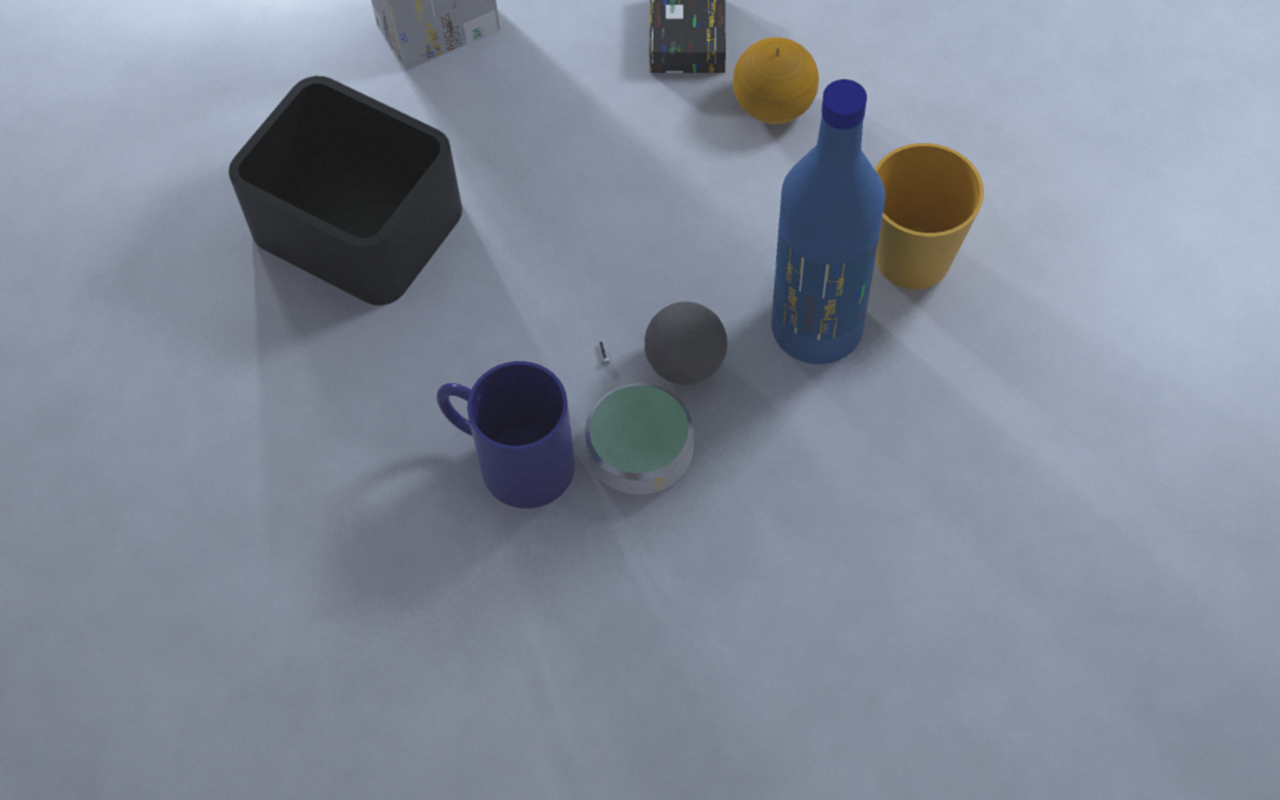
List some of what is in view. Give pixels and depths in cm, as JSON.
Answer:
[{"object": "mug", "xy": [517, 419], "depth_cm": 143.6}, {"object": "cup", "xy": [925, 205], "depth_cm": 150.4}]

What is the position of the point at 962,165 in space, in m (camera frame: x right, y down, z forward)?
(0.258, -0.188, 1.447)

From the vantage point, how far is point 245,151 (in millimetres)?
1477

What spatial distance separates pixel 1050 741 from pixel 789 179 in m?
0.451

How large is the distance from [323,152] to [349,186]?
45mm

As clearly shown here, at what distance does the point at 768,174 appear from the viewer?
1.562 m

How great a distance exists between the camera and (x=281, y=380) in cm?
147.6

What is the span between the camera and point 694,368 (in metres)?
1.420

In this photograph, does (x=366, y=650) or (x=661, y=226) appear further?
(x=661, y=226)

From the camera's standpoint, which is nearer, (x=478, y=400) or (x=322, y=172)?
(x=478, y=400)

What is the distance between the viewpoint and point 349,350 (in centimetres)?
148.8

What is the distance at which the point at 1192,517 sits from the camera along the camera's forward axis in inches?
55.07

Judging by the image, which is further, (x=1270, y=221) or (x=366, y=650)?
(x=1270, y=221)

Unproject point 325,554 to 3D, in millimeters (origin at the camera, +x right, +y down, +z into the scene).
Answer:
(-244, 120, 1402)

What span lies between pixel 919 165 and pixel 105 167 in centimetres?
70.4

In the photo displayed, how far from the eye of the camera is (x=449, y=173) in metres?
1.486

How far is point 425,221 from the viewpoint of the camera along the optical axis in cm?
148.6

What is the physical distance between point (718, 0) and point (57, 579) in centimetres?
75.2
